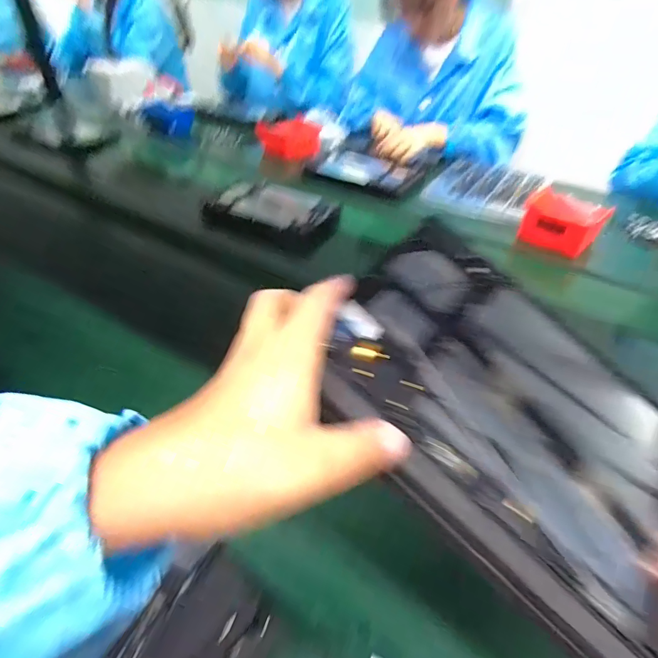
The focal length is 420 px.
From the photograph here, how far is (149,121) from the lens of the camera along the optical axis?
3.989 ft

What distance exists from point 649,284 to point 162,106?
1.231 meters

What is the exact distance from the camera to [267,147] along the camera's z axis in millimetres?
1067

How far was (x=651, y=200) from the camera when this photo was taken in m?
0.964

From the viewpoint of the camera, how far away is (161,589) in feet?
0.810

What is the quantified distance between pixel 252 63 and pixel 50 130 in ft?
2.094

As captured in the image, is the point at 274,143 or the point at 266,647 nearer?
the point at 266,647

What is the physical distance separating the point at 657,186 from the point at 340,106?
854 mm

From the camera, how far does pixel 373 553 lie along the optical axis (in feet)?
1.131

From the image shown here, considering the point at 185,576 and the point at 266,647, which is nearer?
the point at 185,576

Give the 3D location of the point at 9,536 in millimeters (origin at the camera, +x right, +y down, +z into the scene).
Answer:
(-91, 59, 121)

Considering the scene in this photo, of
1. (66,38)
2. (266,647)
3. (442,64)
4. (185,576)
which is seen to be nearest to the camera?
(185,576)

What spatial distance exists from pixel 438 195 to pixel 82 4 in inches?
56.57

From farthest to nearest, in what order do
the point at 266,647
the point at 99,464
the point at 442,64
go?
the point at 442,64, the point at 266,647, the point at 99,464

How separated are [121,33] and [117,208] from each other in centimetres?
62.5

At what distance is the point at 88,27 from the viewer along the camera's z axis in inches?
57.89

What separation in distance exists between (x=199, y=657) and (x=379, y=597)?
14.9 centimetres

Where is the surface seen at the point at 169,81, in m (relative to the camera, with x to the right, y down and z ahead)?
(-0.541, -0.839, 1.442)

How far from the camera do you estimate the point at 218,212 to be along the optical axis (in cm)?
80.2

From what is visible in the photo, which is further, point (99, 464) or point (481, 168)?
point (481, 168)

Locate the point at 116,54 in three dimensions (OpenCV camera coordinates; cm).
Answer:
(-70.2, -90.4, 140.1)

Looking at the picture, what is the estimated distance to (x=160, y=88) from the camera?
1.398 meters

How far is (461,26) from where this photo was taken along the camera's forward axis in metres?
1.047
